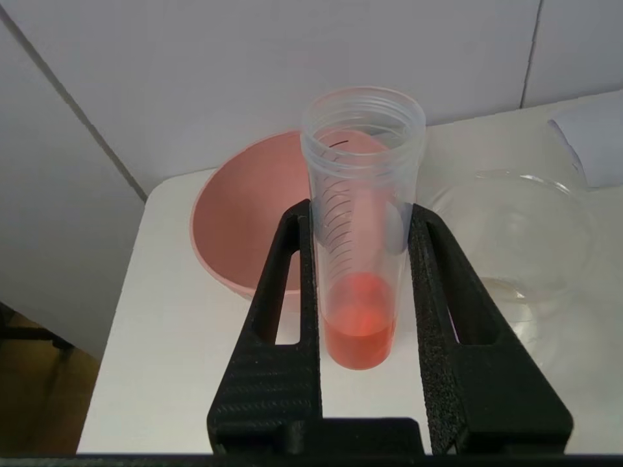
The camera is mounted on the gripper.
(1) What's the depth to the spot at pixel <291, 35>? I need it in centimeters. Tell me briefly.
Solution: I'd say 33.5 centimeters.
(2) Between the spot at pixel <291, 35> and the spot at pixel <248, 394>, what's the distance? I need it in centimeters. Tell me briefly.
Solution: roughly 32.3 centimeters
(3) Depth to the spot at pixel <217, 338>, please. I need it in centimeters. Tell me briefly.
Solution: Close to 32.8 centimeters.
(4) The spot at pixel <588, 109> — depth? I need it in centimeters. Tell me briefly.
Solution: 37.8 centimeters, roughly.
